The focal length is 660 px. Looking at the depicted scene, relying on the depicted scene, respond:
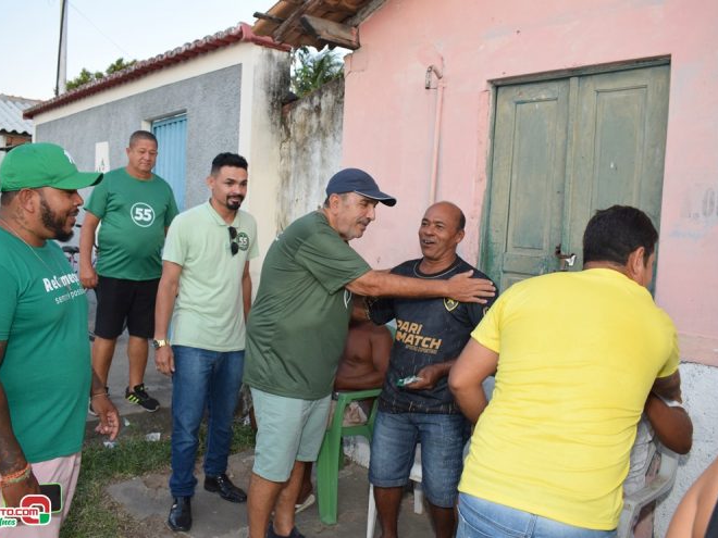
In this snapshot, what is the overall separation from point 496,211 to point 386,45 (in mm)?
1615

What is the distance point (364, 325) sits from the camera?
425 cm

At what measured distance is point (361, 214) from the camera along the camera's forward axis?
10.7 ft

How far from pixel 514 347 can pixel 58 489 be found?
161cm

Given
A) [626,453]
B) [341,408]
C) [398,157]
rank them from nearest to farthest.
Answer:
[626,453], [341,408], [398,157]

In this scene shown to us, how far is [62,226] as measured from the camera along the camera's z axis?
7.65 ft

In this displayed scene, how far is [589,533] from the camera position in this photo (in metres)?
1.96

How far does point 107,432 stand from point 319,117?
351 cm

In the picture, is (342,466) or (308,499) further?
(342,466)

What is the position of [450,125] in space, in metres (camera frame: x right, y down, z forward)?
(0.62, -0.97, 4.50)

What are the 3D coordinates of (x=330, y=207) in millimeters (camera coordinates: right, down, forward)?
(-143, -307, 3281)

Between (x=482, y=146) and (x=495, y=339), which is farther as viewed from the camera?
(x=482, y=146)

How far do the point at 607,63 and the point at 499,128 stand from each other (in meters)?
0.78

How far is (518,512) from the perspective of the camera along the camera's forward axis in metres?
1.95

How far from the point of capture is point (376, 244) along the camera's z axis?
16.4 ft

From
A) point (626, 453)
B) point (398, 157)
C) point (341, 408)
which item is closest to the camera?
point (626, 453)

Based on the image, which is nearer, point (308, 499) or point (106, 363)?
point (308, 499)

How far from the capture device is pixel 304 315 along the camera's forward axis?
10.4ft

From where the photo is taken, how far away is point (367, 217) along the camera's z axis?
10.8 ft

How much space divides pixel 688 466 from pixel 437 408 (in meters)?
1.36

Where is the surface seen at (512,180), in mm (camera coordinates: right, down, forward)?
(974, -558, 4230)

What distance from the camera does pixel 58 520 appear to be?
90.4 inches

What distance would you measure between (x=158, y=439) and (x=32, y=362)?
308cm
